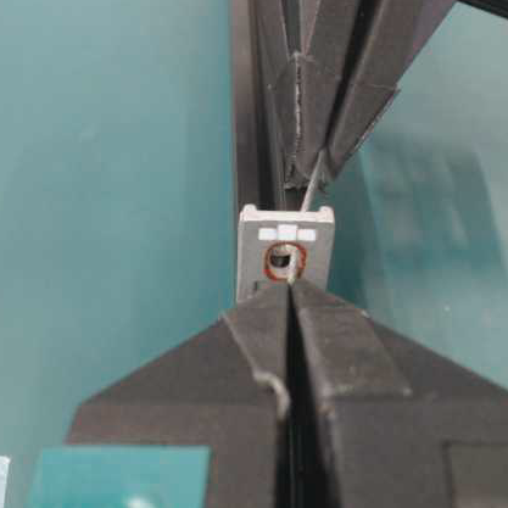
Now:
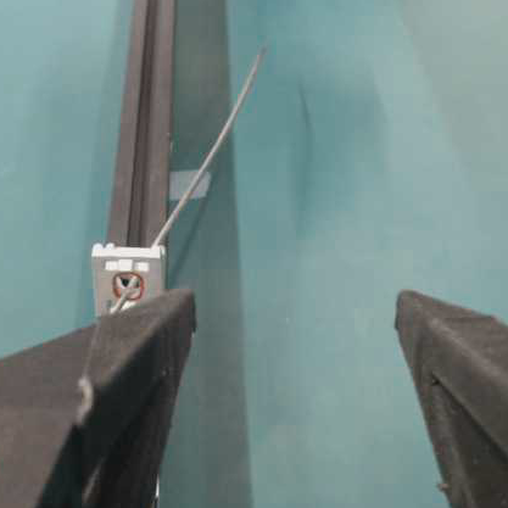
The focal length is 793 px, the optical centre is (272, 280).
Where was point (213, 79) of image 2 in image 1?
hidden
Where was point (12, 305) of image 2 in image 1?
[110, 291]
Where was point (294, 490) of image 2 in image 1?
out of view
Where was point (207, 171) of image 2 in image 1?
hidden
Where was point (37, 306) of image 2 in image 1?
[140, 292]
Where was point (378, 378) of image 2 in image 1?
out of view
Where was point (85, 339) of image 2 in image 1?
on the gripper
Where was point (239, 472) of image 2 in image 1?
hidden
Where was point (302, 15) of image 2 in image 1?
out of view
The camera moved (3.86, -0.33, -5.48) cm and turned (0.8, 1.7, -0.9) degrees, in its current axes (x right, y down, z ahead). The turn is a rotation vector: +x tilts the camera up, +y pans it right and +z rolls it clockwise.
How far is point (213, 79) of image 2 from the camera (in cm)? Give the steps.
In image 1: hidden, so can't triangulate
Depth ≈ 38.5 cm
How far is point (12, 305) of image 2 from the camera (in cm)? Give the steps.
In image 1: (110, 291)
Lens distortion: small
Corrected for the turn = (110, 291) rotated by (-0.8, -1.7, 0.9) degrees = (85, 299)
Parallax in x = 85 − 12 = 73 px
Pixels from centre = 85 − 272 = -187 px
Depth = (focal length × move right − pixels from centre × move ahead) ÷ parallax = (793 × 3.86 − (-187) × (-5.48)) ÷ 73 = (3060.98 − 1024.76) ÷ 73 = 2036.22 ÷ 73 = 27.9 cm
